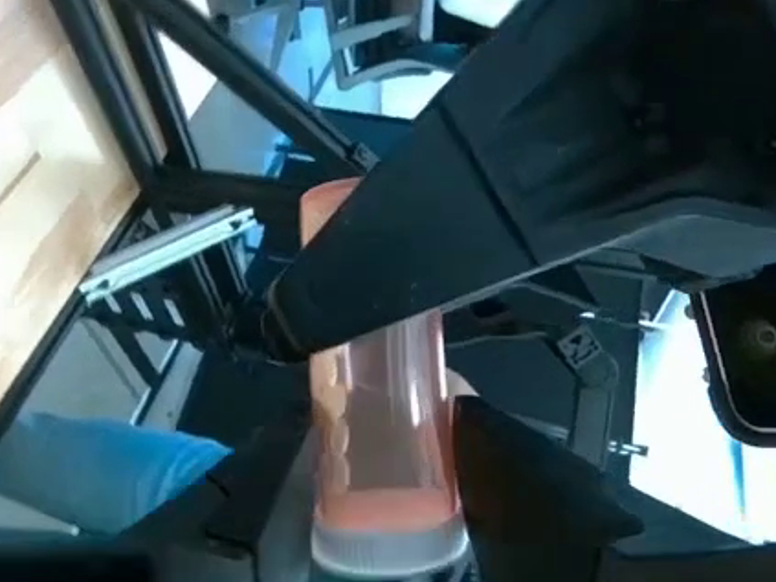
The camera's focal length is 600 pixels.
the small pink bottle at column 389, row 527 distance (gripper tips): 19 mm
